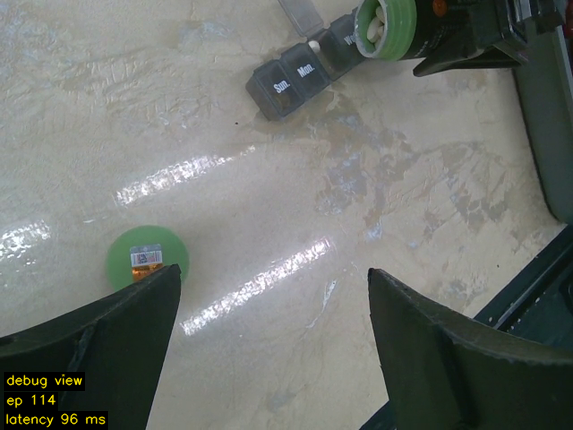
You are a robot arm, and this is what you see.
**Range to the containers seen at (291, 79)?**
10.3 in

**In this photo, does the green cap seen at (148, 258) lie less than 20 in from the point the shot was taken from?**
yes

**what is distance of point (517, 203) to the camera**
16.2 in

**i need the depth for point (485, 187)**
15.2 in

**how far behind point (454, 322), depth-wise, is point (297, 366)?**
7.4 in

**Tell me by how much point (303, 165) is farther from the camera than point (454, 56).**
2.1 in

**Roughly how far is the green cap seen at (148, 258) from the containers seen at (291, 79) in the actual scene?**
6.5 in

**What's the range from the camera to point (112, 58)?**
9.1 in

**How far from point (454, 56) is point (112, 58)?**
9.0 in

